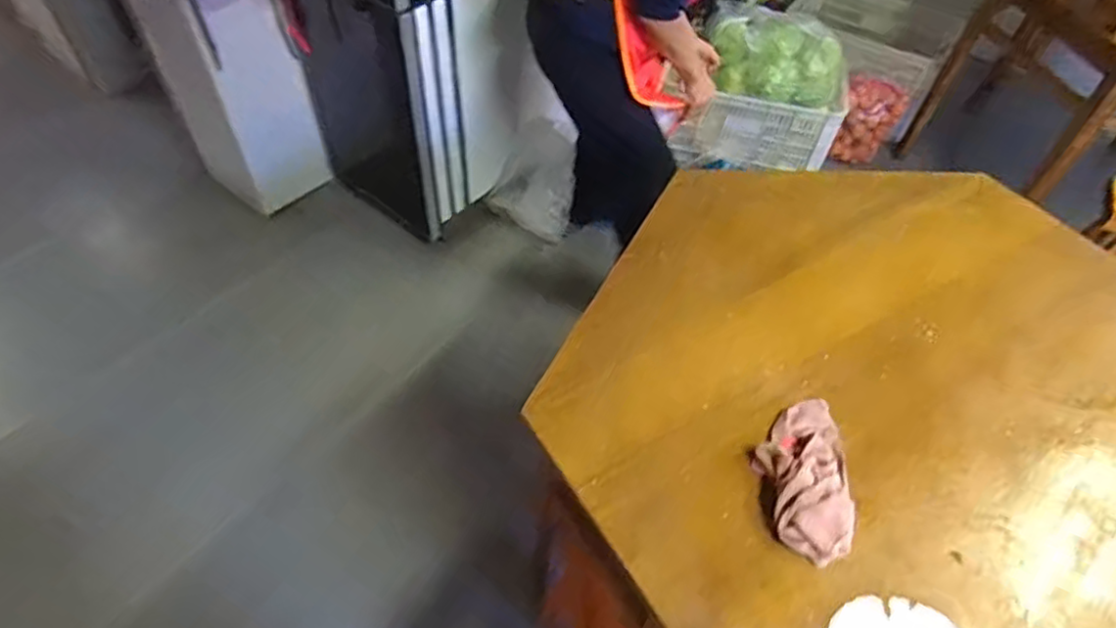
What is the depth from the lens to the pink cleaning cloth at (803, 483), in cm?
82.4
